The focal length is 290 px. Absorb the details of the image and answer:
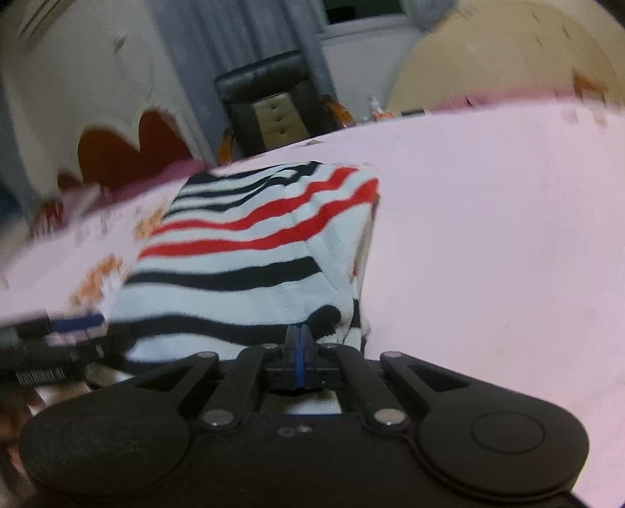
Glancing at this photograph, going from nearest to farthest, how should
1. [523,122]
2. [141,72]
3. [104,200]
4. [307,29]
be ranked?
[523,122] < [307,29] < [141,72] < [104,200]

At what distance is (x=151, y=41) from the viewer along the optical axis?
1.130 m

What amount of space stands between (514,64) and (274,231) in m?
1.829

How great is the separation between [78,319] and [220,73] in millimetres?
1456

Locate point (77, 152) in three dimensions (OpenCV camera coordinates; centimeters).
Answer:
(-170.3, -84.0, 153.8)

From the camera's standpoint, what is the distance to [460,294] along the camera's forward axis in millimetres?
176

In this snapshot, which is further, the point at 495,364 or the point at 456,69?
the point at 456,69

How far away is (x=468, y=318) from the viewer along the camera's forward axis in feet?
0.533

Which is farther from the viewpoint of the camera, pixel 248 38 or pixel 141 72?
pixel 141 72

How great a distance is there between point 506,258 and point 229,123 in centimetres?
156.4

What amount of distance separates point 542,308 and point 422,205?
0.468ft

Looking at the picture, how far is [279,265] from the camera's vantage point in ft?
0.634

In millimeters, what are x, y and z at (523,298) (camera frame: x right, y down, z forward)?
(145, 22, 155)

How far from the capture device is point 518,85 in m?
1.112

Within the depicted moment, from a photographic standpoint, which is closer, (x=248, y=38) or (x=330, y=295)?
(x=330, y=295)

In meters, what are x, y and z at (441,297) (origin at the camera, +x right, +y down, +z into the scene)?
(0.090, 0.021, 0.180)

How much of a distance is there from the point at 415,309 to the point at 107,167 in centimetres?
218.0

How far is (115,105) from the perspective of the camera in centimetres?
136.9

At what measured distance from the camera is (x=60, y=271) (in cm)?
43.6

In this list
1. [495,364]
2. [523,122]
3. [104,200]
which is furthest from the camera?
[104,200]

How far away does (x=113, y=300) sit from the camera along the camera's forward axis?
0.298 meters

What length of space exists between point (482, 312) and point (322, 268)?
0.108 m

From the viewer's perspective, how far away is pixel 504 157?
0.887ft
